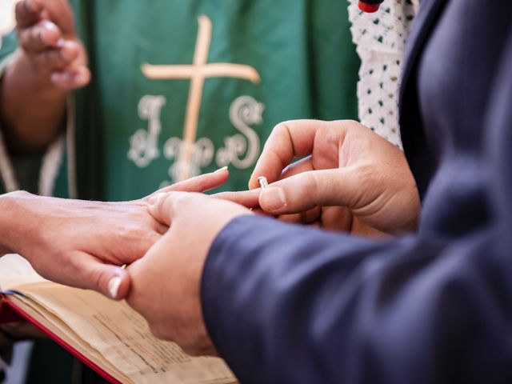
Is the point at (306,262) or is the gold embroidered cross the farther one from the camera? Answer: The gold embroidered cross
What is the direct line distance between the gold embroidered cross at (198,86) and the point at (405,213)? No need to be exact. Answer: 456 millimetres
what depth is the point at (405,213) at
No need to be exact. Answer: 806 millimetres
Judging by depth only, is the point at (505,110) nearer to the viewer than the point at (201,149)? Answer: Yes
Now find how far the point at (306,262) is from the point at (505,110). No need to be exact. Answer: 140 millimetres
